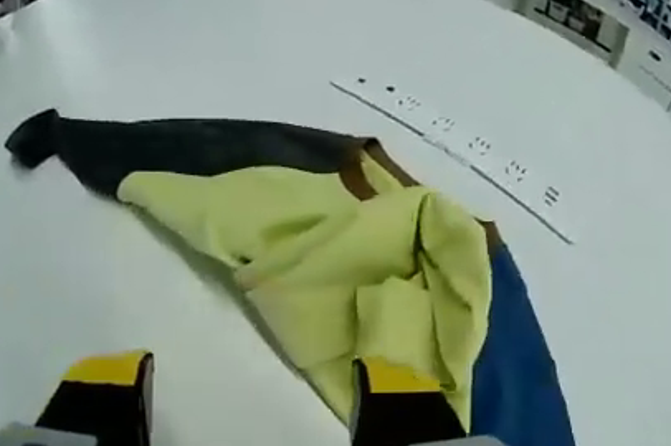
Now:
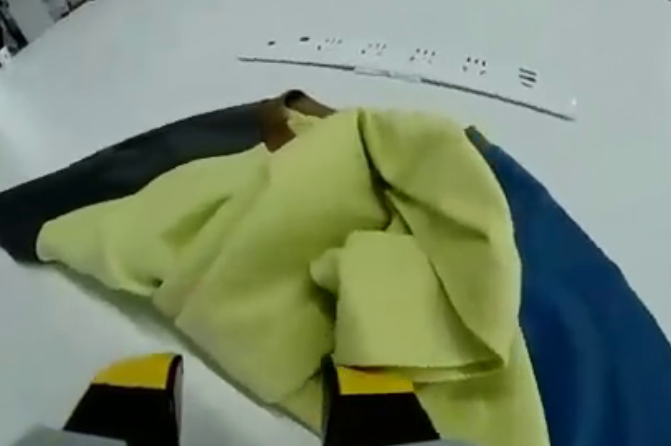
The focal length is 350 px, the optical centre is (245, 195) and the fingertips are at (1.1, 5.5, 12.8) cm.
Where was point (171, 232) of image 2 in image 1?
[270, 229]
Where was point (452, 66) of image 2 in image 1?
[498, 165]
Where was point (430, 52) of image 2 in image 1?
[486, 144]
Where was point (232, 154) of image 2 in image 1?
[308, 172]
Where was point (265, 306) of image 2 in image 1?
[321, 301]
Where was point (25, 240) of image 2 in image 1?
[103, 175]
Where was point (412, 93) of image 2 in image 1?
[459, 174]
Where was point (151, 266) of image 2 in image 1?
[245, 248]
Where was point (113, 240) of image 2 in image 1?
[213, 215]
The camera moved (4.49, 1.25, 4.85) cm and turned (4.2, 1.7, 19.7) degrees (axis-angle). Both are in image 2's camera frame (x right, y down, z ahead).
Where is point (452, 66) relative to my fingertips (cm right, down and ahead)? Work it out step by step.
Match in image 1: (498, 165)
Lens distortion: too large to triangulate
Depth ≈ 21.4 cm
Right of the camera ≈ 15.3 cm
Down from the camera ≈ -9.6 cm
From the fingertips = (right, down, depth) − fingertips = (15.3, -9.6, 21.4) − (1.1, 5.5, 12.8) = (14.2, -15.1, 8.6) cm
Is that point where the fingertips would close? no
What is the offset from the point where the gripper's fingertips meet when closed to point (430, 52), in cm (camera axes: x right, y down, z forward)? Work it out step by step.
Match in image 1: (486, 144)
Lens distortion: too large to triangulate
Depth ≈ 23.3 cm
Right of the camera ≈ 14.7 cm
Down from the camera ≈ -11.4 cm
From the fingertips = (right, down, depth) − fingertips = (14.7, -11.4, 23.3) − (1.1, 5.5, 12.8) = (13.6, -16.9, 10.5) cm
Is that point where the fingertips would close? no
